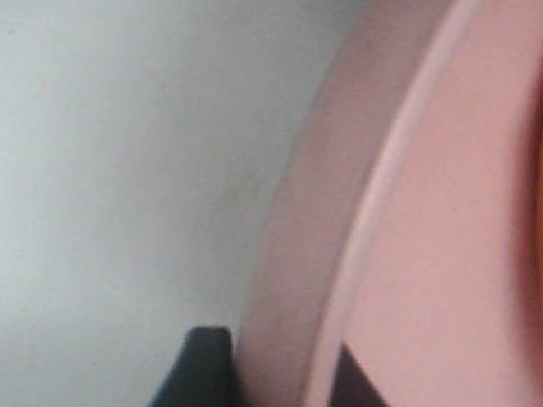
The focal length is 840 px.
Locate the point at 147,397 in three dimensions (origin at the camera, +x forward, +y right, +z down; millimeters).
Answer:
(243, -36, 56)

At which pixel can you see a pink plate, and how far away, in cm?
(454, 305), 14.5 cm

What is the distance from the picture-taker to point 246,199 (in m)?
0.248

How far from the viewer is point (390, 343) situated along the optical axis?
13.5cm

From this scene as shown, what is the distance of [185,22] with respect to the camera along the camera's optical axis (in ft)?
0.732

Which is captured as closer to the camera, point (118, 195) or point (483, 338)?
point (483, 338)

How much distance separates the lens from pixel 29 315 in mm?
215

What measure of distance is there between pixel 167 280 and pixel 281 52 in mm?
74

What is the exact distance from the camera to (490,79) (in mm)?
142

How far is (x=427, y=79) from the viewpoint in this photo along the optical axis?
0.284 ft

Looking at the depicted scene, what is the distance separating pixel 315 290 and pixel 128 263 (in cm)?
14.7

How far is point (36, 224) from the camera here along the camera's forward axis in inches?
8.27

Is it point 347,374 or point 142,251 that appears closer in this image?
point 347,374

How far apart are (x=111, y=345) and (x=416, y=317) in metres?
0.117

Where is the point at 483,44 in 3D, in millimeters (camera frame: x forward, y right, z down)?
(139, 35, -26)

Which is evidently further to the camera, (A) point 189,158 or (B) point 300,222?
(A) point 189,158

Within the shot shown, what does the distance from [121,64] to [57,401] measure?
9.1 cm

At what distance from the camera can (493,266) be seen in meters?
0.152
